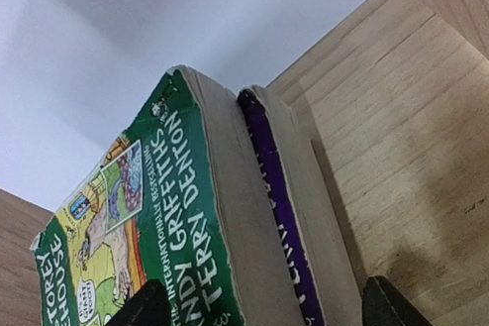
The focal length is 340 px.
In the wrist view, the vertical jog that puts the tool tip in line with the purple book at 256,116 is 25 millimetres up.
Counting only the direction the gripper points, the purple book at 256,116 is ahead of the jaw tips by 75 millimetres.
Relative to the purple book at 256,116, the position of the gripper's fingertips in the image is lower.
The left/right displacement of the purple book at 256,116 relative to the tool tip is 4 millimetres to the left.
